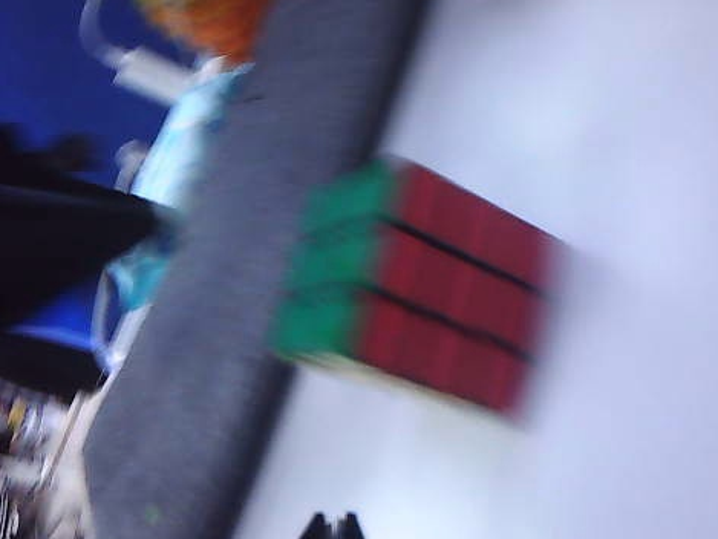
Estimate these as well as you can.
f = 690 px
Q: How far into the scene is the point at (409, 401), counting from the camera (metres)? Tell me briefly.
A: The range from the camera to the point at (409, 401) is 0.255 m.
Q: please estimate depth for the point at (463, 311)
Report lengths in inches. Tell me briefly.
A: From where the picture was taken, the point at (463, 311) is about 7.4 in away.
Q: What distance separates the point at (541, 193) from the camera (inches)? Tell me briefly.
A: The point at (541, 193) sits 8.9 in from the camera.
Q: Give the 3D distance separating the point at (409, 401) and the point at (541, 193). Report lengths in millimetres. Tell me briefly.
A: As the crow flies, the point at (409, 401) to the point at (541, 193) is 89 mm.
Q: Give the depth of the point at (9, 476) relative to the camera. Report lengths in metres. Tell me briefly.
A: From the viewpoint of this photo, the point at (9, 476) is 4.148 m away.
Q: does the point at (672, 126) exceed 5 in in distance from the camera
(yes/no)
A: yes
